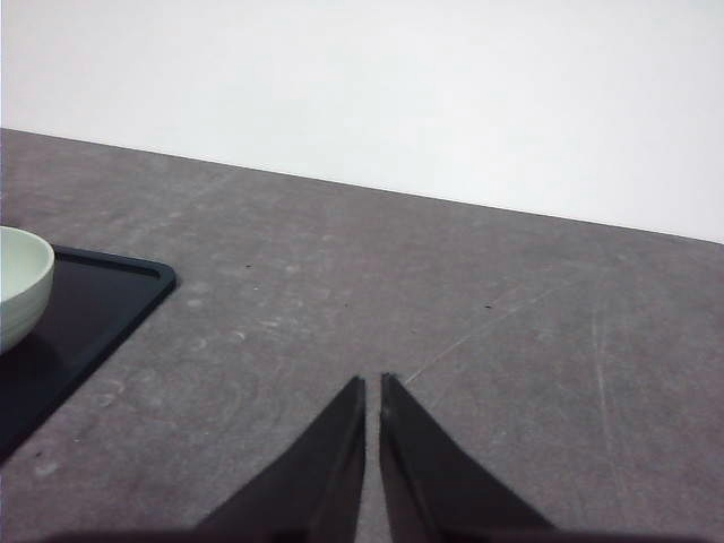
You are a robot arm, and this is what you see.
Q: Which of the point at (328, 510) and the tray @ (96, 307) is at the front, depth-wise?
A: The point at (328, 510)
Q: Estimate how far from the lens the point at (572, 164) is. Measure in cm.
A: About 69.0 cm
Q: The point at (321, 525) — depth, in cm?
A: About 6.9 cm
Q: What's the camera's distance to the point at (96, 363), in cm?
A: About 33.0 cm
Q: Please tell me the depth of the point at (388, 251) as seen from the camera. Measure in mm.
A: About 547 mm
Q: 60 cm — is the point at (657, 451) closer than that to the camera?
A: Yes
